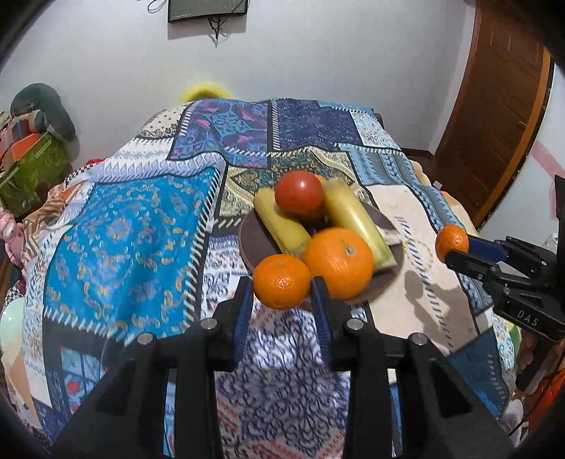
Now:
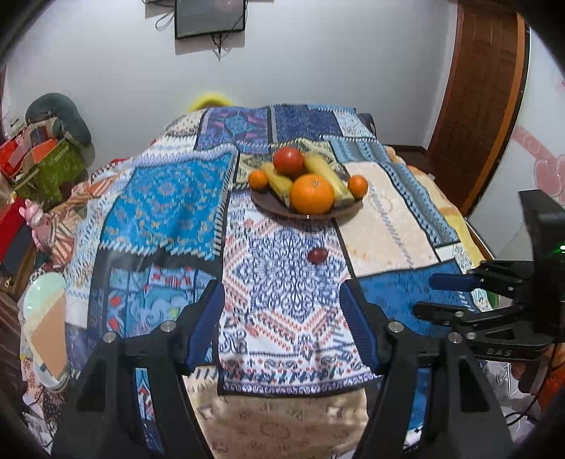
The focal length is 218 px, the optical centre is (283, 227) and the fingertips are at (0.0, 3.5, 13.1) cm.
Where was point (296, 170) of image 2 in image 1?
[311, 211]
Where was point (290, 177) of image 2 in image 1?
[302, 223]
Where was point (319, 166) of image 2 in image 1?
[347, 207]
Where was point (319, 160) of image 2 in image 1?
[345, 195]
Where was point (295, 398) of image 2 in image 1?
out of view
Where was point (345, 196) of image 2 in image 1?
[387, 263]
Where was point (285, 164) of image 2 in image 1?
[295, 200]
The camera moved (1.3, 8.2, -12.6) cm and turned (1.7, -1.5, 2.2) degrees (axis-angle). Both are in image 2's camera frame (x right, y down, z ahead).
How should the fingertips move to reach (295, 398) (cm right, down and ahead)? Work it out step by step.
Same point in image 1: out of view, so can't triangulate
Estimated depth ≈ 15.5 cm
Right of the camera ≈ 1.1 cm
Down from the camera ≈ 15.7 cm
Offset = (right, down, depth) - fingertips = (1.1, 15.7, 15.5) - (0.0, 3.5, 13.1) = (1.1, 12.2, 2.4) cm
Between the fingers? no
